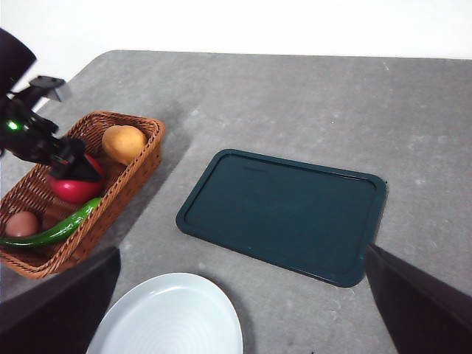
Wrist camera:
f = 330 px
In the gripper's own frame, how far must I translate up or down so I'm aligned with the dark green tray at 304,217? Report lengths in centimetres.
down 14.2 cm
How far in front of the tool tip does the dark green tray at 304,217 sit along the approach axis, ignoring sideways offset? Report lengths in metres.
0.291 m
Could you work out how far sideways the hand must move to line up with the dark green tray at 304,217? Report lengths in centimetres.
right 8.3 cm
